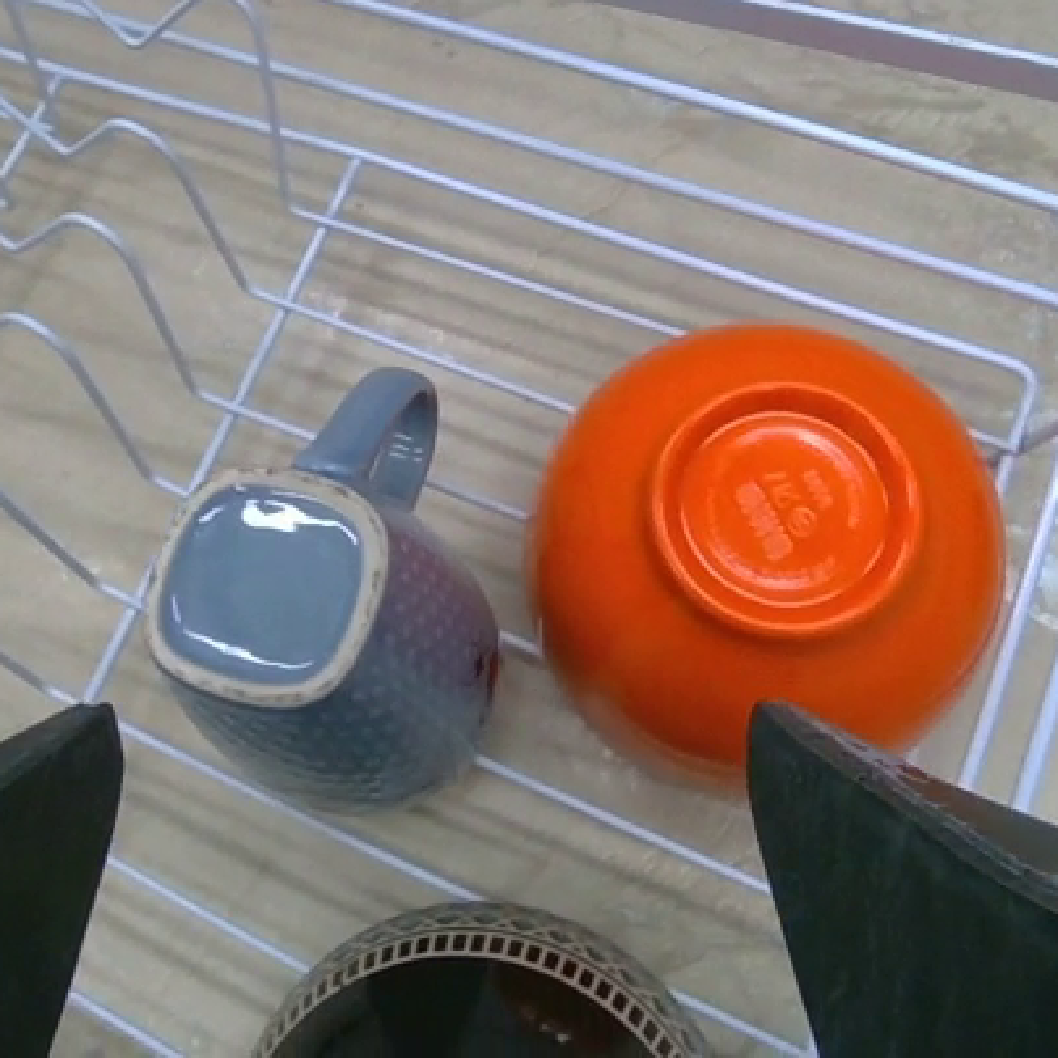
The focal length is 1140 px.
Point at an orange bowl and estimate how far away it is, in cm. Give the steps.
Location: (766, 532)
Edge pixels: (533, 593), (995, 501)
Span in pixels = √((995 − 533)² + (593 − 501)²) = 471 px
Real span ≈ 9.8 cm
Distance from the camera = focal length × real span ÷ span in pixels = 1140 × 9.8 ÷ 471 = 23.7 cm
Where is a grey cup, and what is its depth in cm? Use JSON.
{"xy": [318, 614], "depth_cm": 19.8}
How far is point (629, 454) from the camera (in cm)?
23.8
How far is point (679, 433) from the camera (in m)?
0.23
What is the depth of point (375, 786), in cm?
23.5
